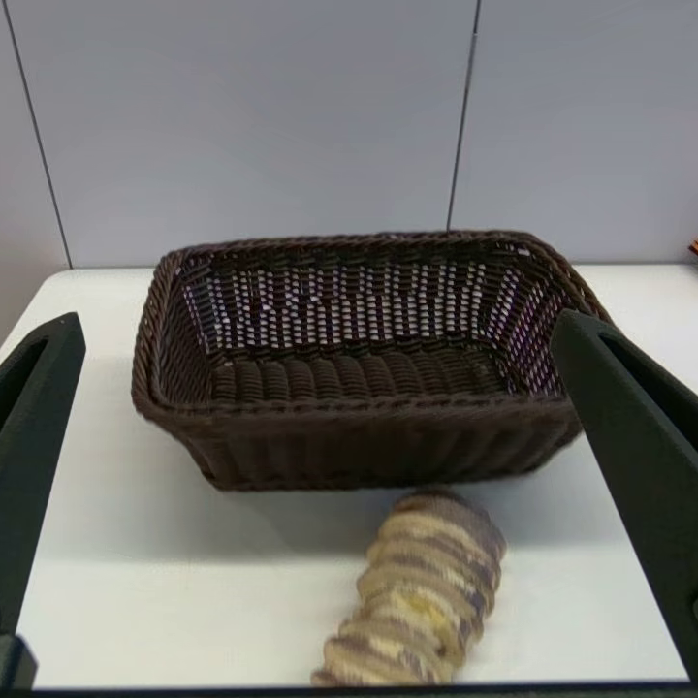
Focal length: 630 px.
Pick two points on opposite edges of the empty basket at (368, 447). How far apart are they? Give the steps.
Real size ≈ 19.2 cm
Opposite edges: (364, 234), (375, 487)
Apparent size = √((375 − 364)² + (487 − 234)²) = 253 px
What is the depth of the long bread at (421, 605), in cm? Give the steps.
Real size ≈ 6.7 cm
Opposite edges: (360, 577), (482, 634)
Apparent size = √((482 − 360)² + (634 − 577)²) = 135 px
Depth = focal length × real size ÷ apparent size = 630 × 6.7 ÷ 135 = 31.3 cm
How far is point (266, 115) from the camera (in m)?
0.577
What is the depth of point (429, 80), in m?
0.554
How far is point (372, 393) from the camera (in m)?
0.485
